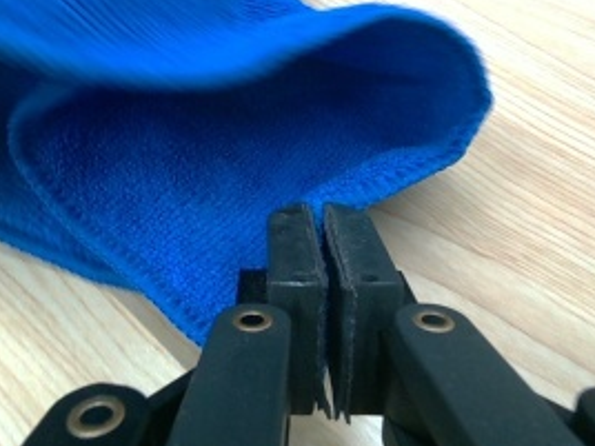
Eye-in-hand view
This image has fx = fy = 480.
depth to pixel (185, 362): 109 millimeters
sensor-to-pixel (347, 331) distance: 76 millimeters
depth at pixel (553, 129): 154 millimeters
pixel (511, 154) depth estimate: 149 millimeters
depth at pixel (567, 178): 144 millimeters
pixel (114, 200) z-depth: 116 millimeters
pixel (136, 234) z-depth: 111 millimeters
